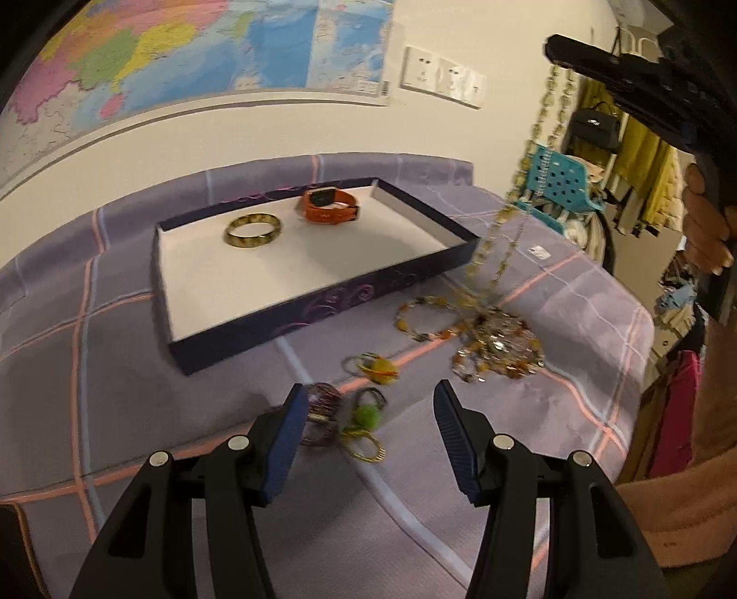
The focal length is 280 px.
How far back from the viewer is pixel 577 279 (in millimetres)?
325

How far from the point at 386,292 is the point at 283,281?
88mm

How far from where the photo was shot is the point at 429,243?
31.3 cm

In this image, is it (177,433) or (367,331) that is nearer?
(177,433)

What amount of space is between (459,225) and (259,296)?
224 millimetres

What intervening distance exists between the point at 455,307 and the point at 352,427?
142mm

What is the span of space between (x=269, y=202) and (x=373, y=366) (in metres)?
0.239

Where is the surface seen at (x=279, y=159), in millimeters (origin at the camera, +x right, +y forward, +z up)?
(-133, 357, 236)

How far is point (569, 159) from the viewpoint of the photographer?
1.972 ft

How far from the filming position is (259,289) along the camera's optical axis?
0.217 m

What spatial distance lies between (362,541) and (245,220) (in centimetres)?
31.4

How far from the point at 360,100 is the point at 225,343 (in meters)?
0.433

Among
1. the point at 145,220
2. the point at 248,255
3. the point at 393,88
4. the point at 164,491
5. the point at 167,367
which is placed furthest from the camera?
the point at 393,88

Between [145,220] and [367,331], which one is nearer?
[367,331]

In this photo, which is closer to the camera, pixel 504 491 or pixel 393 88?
pixel 504 491

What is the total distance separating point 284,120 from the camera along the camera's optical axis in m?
0.325

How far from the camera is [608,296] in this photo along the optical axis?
0.316 metres

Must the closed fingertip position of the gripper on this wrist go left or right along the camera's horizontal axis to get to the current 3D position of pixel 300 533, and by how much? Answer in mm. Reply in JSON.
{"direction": "left", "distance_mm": 33}

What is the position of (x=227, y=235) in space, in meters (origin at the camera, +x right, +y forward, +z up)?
(-0.145, 0.254, 0.085)

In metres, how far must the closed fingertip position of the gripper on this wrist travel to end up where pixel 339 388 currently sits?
0.043

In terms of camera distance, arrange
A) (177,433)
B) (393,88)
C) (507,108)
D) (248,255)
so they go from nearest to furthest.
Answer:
(177,433) → (248,255) → (393,88) → (507,108)

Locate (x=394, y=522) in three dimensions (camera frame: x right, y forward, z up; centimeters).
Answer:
(1.2, 11.4, -10.2)

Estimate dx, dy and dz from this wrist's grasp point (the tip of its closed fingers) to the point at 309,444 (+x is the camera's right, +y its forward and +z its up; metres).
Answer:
(-0.032, 0.009, -0.033)

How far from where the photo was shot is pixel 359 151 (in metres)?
0.434

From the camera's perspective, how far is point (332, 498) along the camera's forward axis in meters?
0.120

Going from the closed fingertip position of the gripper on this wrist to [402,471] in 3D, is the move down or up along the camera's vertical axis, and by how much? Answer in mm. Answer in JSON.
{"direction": "down", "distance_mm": 48}

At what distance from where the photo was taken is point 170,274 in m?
0.213
